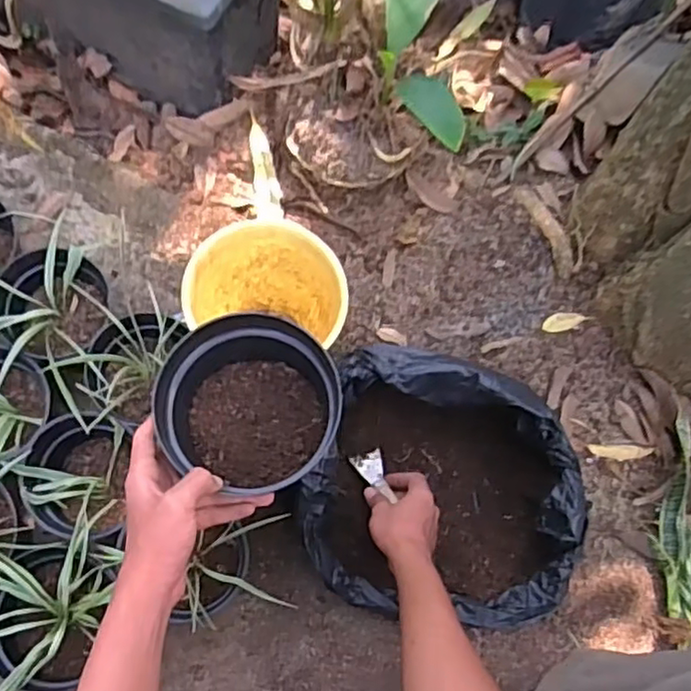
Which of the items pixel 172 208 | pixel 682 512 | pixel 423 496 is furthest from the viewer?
pixel 172 208

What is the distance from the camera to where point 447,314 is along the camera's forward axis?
2.862 ft

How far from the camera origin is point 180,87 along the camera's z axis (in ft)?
3.137

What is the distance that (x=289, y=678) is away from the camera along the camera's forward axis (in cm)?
67.5

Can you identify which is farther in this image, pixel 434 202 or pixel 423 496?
pixel 434 202

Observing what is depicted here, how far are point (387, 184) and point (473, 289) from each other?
183 mm

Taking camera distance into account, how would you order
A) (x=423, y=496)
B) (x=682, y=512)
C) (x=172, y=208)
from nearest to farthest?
1. (x=423, y=496)
2. (x=682, y=512)
3. (x=172, y=208)

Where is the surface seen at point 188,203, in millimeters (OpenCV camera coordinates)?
(-208, -168, 915)

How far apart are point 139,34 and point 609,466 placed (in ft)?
2.523

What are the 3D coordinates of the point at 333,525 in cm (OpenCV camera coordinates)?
(-1.4, 21.5, 72.4)

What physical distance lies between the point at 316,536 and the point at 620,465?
393mm

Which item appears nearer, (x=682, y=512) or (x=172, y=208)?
(x=682, y=512)

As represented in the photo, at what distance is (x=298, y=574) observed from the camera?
728 mm

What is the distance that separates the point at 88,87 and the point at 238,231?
1.333 feet

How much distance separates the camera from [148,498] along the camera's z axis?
448mm

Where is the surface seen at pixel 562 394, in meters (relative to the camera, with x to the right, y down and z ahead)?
(0.272, 0.074, 0.833)

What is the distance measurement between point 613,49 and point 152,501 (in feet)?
2.705

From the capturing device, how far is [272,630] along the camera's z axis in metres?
0.697

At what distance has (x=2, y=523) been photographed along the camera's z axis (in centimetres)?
65.1

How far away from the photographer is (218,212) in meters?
0.910

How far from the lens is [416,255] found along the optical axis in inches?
35.67

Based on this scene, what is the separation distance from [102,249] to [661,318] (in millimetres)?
678

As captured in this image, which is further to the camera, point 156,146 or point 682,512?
point 156,146
